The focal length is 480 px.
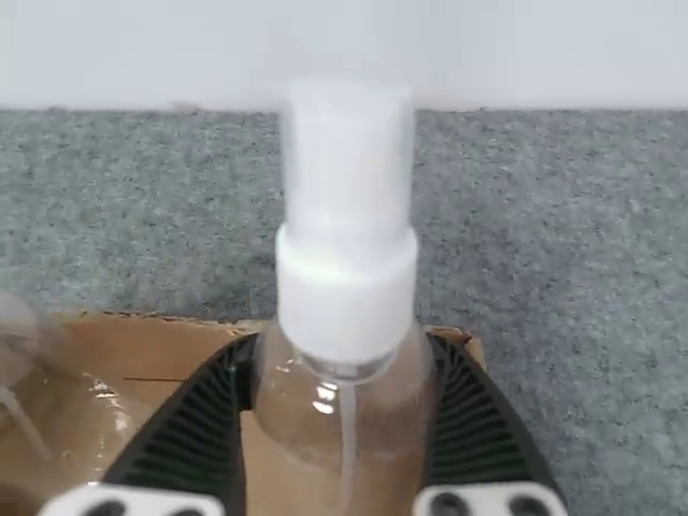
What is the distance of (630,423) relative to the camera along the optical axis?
19.3 cm

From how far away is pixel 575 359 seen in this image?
20.7 cm

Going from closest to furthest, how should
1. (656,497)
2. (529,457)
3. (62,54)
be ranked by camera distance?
(529,457)
(656,497)
(62,54)

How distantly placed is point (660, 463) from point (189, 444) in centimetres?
18.1

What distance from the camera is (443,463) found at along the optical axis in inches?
3.44

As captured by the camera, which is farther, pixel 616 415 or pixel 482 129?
pixel 482 129

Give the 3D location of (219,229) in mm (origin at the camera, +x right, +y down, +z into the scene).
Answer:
(-65, -14, 233)

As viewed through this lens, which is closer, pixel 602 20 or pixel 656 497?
pixel 656 497

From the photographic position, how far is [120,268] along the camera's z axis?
222 millimetres

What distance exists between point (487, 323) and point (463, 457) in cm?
13.3

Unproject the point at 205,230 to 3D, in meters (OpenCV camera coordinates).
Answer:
(-0.071, -0.014, 0.232)

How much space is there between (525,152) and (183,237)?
0.608 ft

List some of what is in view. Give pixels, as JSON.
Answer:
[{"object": "clear bottle", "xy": [342, 409]}, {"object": "cardboard box", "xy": [119, 348]}]

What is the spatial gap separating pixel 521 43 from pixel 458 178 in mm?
76

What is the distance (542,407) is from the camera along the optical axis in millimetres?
195

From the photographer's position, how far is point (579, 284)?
227 mm

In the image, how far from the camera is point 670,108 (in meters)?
0.29

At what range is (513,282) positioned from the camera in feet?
0.74
